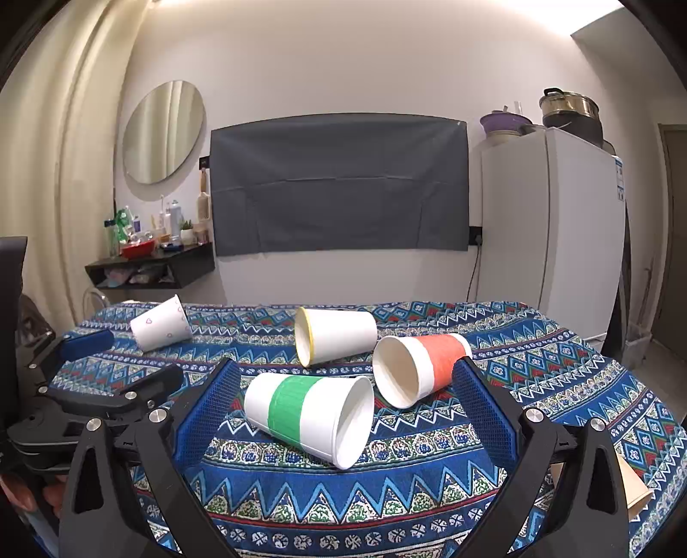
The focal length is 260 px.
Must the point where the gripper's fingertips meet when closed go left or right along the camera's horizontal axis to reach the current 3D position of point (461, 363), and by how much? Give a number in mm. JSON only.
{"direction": "right", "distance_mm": 50}

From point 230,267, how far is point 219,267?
0.062m

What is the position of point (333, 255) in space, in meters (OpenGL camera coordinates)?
(-0.035, 0.128, -1.103)

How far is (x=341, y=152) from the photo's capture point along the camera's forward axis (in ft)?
3.230

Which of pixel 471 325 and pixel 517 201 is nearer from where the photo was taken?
pixel 471 325

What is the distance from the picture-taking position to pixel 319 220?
3.485 ft

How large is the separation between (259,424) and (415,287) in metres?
1.037

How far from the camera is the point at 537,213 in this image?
648 mm

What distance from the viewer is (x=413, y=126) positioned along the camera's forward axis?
0.943 m

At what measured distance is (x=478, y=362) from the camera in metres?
0.295

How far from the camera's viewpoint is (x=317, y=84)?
0.901m

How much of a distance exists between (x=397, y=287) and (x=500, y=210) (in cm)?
55.5

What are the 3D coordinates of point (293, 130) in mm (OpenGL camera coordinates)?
(-203, 650, -960)

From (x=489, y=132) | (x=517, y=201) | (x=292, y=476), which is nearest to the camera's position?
(x=292, y=476)

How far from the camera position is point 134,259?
2.811 ft

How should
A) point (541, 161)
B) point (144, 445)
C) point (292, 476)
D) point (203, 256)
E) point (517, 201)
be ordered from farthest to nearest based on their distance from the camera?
point (203, 256) > point (517, 201) > point (541, 161) > point (292, 476) > point (144, 445)

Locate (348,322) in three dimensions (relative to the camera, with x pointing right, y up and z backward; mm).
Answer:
(8, -44, -309)

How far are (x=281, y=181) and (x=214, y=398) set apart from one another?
42.13 inches

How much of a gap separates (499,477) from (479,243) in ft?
3.650

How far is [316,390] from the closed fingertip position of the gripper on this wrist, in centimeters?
5.8

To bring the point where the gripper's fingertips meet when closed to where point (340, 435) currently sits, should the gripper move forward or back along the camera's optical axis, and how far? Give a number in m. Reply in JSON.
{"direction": "forward", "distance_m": 0.058}

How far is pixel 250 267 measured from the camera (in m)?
1.128

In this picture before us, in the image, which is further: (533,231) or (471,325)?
(533,231)

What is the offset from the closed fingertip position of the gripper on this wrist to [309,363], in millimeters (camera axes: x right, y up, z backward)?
(-37, -50, -158)

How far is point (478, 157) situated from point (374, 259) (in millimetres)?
682

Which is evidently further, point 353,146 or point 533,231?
point 353,146

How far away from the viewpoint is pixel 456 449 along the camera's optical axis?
0.175 m
